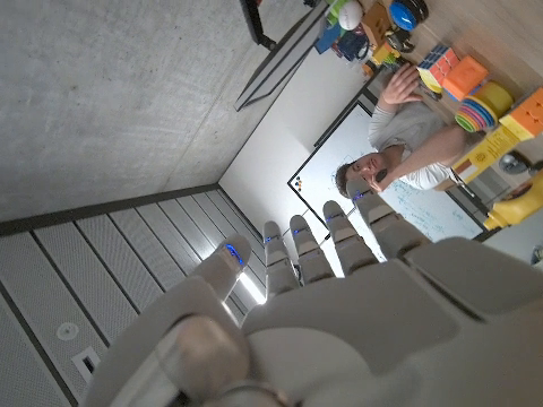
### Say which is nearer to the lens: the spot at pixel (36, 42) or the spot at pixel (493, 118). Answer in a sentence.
The closer one is the spot at pixel (493, 118).

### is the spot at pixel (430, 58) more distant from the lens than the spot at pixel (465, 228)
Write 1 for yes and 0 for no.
0

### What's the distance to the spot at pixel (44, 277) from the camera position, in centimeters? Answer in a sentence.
It's 117.1 cm away.

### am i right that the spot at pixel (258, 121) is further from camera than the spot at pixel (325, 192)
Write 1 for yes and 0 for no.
1

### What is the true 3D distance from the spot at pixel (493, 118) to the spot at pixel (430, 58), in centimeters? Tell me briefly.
Estimated: 19.0 cm.

